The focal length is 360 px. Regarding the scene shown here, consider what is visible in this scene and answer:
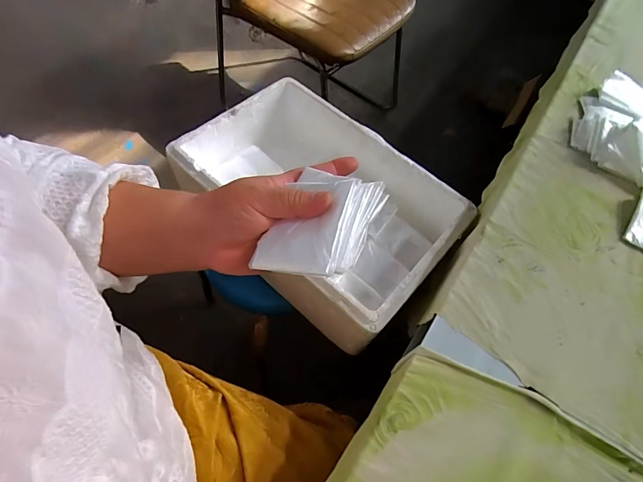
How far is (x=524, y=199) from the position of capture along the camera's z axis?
0.483 metres

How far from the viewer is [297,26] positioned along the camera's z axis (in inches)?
38.81

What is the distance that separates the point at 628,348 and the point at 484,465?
20.8 cm

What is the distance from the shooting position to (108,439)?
20.2 cm

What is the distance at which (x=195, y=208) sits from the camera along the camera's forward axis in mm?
303

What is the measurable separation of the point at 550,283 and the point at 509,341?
0.096 meters

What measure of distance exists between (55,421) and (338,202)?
21.8 cm

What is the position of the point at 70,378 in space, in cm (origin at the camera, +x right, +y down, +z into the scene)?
(-13.0, 7.1, 18.8)

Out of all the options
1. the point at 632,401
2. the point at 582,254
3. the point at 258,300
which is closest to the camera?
the point at 632,401

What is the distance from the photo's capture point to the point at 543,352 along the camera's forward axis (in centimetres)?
37.8

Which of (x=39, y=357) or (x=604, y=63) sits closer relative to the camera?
(x=39, y=357)

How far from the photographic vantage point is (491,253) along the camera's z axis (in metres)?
0.436

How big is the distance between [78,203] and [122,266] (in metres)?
0.062

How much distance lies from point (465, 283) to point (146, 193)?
0.346 metres

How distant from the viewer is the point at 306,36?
0.969m

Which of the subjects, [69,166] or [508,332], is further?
[508,332]

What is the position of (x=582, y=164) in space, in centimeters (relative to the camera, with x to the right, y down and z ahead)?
(37.6, -11.0, 52.2)

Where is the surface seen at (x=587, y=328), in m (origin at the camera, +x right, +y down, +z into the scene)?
(0.288, 0.095, 0.392)

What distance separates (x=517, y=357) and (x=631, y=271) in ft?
0.642

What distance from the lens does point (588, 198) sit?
1.615 feet

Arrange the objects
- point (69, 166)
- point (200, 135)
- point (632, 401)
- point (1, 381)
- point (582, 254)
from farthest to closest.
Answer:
point (200, 135), point (582, 254), point (632, 401), point (69, 166), point (1, 381)

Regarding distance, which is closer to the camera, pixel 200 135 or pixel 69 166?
pixel 69 166

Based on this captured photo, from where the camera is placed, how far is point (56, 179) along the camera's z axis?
30.2 centimetres
